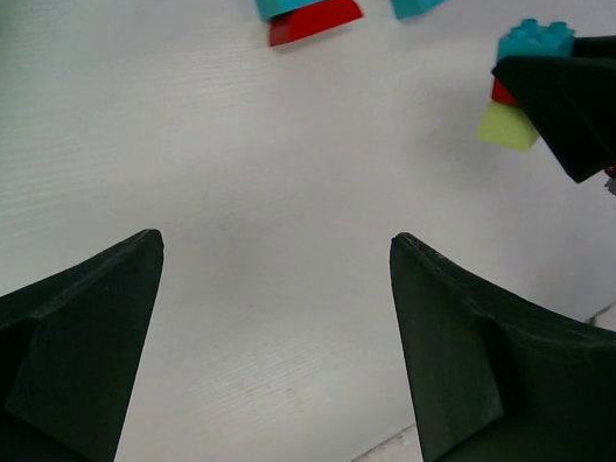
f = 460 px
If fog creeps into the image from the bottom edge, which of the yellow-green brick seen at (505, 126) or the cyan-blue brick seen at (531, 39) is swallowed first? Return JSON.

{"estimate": "the yellow-green brick"}

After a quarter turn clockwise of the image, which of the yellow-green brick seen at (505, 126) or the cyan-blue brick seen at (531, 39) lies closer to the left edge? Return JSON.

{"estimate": "the yellow-green brick"}

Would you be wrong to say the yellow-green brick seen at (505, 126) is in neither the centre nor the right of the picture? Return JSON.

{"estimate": "yes"}

